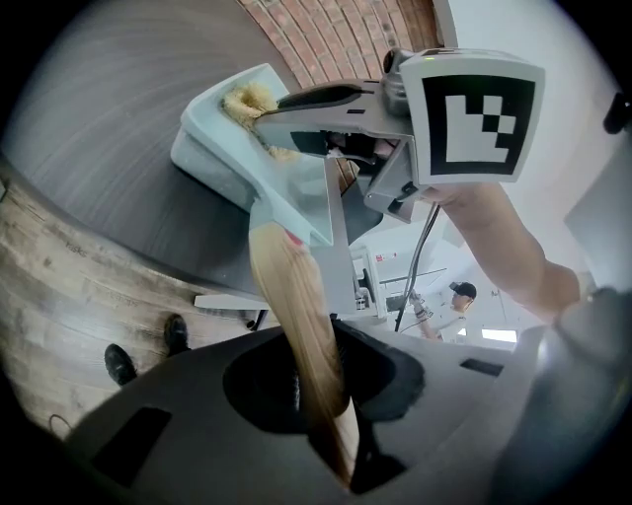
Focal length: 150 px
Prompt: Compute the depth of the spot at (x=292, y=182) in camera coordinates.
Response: The spot at (x=292, y=182) sits about 0.169 metres away.

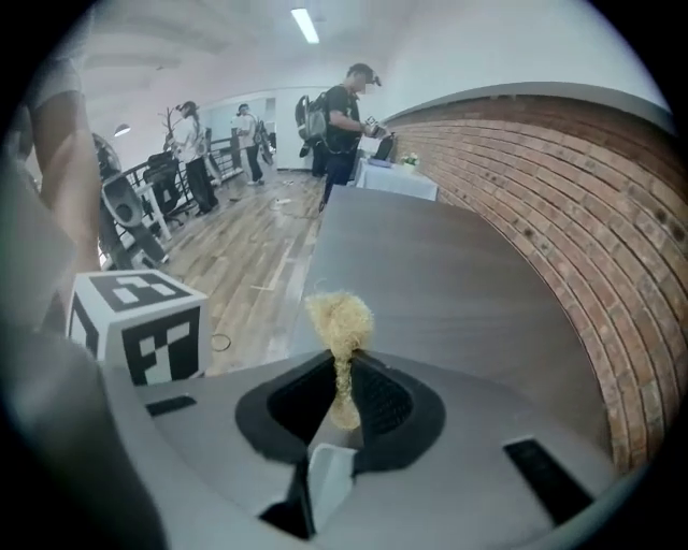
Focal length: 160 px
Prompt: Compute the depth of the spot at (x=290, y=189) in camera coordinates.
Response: The spot at (x=290, y=189) sits about 2.676 metres away.

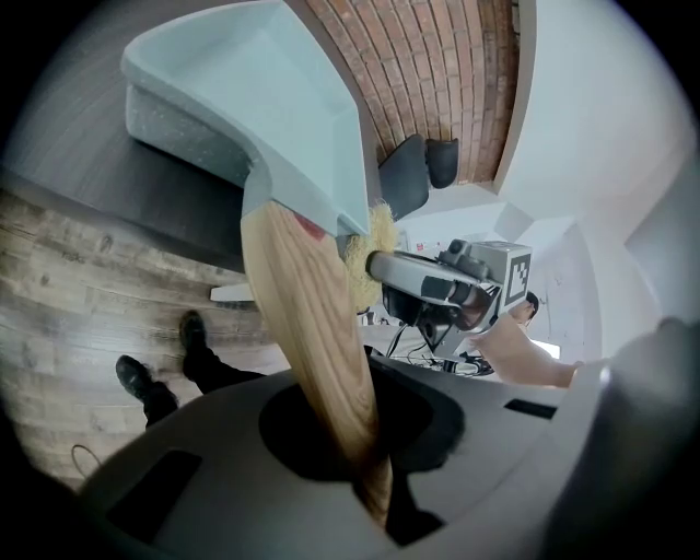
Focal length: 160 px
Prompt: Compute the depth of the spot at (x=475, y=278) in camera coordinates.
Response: The spot at (x=475, y=278) sits about 0.136 metres away.

